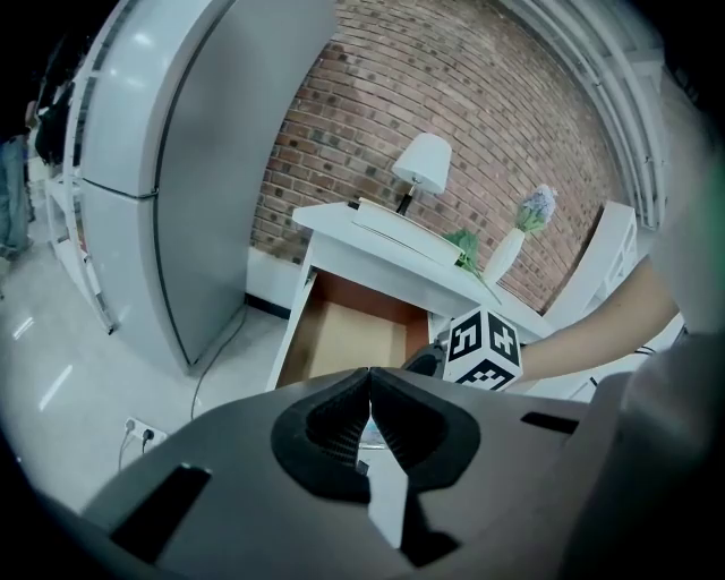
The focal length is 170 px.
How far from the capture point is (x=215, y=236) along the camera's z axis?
0.47 m

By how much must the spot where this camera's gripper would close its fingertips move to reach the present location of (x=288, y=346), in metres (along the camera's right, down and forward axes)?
(-0.128, 0.037, 0.138)

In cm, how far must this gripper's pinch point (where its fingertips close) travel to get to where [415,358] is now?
18.7

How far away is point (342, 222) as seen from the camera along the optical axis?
27.1cm

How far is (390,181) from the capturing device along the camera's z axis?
69.5 centimetres

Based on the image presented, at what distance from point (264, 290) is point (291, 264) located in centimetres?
23.2

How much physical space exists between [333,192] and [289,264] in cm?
42.8

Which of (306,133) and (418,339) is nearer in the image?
(418,339)

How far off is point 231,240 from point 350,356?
0.65m

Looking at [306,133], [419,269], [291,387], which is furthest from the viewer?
[306,133]

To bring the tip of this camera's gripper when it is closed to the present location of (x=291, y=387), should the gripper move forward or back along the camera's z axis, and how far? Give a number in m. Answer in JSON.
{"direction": "back", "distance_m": 0.036}

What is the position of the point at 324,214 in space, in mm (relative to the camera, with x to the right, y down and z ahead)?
(-67, -121, 265)

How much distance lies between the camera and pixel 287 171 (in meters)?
0.65

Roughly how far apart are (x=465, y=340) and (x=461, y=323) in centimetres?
3.2

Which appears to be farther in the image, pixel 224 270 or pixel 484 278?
pixel 224 270

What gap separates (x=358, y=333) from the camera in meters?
0.41

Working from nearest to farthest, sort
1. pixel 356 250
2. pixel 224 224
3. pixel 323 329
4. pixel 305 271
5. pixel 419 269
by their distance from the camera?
1. pixel 419 269
2. pixel 356 250
3. pixel 305 271
4. pixel 323 329
5. pixel 224 224

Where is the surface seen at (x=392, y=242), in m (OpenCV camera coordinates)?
(0.048, -0.080, 0.293)

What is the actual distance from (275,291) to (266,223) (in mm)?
371

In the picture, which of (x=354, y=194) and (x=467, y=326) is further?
(x=354, y=194)

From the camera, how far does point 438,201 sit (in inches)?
29.03

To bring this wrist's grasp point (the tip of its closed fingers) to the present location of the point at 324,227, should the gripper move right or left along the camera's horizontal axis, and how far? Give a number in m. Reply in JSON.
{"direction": "left", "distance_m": 0.061}

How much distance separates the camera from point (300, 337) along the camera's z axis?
0.35 m

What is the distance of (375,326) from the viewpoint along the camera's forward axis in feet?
1.46

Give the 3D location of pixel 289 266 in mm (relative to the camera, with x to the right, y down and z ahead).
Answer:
(-396, -113, 848)

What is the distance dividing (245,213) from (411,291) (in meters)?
0.73

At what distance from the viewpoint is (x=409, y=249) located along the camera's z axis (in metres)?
0.31
